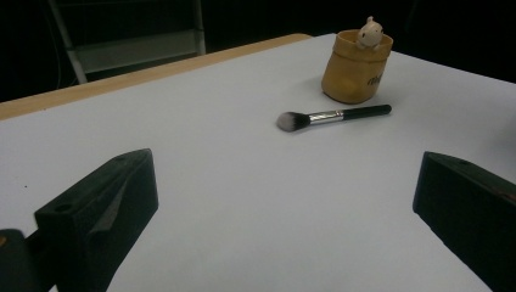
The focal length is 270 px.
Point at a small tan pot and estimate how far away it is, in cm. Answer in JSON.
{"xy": [355, 67], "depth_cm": 32.8}
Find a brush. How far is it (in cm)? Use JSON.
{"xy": [292, 121], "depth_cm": 29.6}
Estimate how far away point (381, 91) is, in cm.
39.7
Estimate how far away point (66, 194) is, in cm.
6.0
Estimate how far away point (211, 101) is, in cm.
35.2
